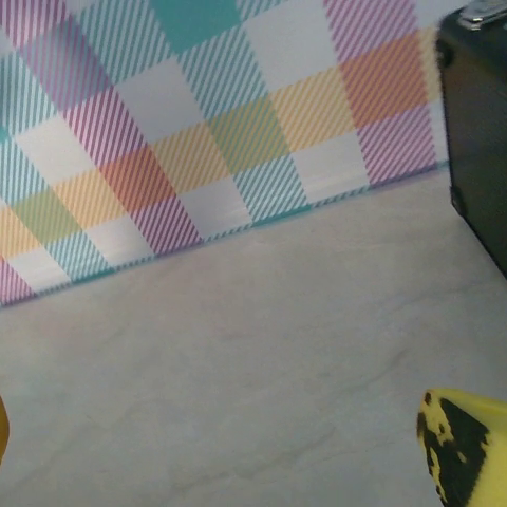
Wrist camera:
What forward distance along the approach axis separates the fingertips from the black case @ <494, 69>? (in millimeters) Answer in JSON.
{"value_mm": 224}

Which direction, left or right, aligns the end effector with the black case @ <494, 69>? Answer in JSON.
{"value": "right"}

